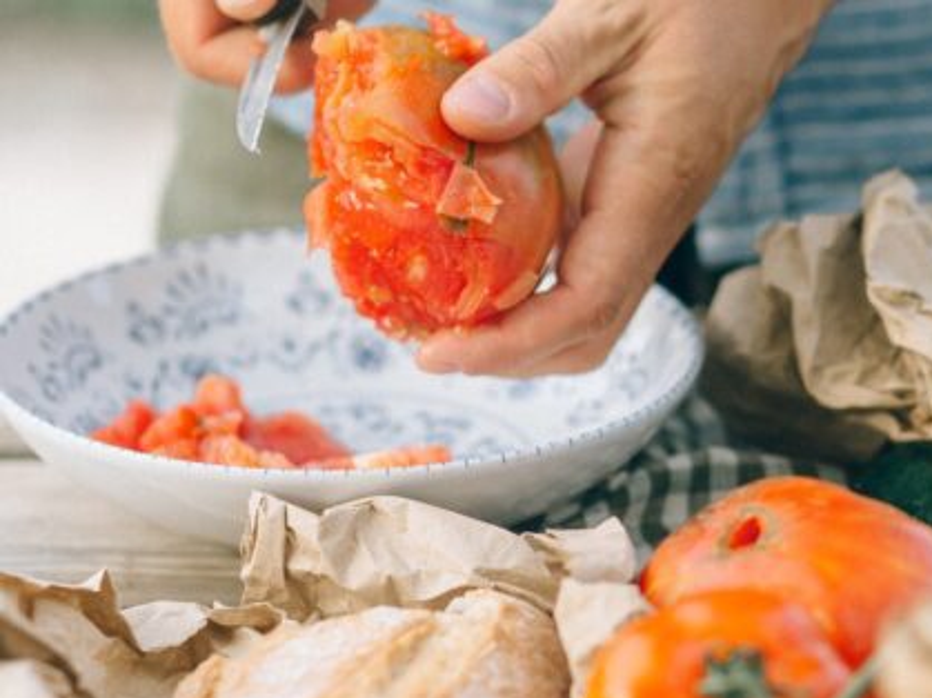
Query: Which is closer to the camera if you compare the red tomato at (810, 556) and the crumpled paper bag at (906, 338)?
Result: red tomato
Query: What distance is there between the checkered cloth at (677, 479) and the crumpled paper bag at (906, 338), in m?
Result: 0.099
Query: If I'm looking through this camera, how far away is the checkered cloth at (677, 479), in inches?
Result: 35.6
